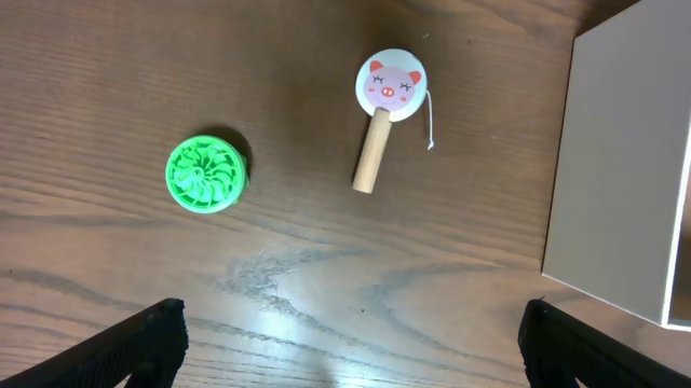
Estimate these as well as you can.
<question>With the white face disc as the fixed target, is the green toy moved down or up in the image?</question>
<answer>up</answer>
<question>If the green toy were picked up and set down at the white face disc, which way would it have moved across the image: left or right?</question>
<answer>right</answer>
<question>Estimate the width of the white face disc: is it above 100 millimetres? True or false?</question>
<answer>false</answer>
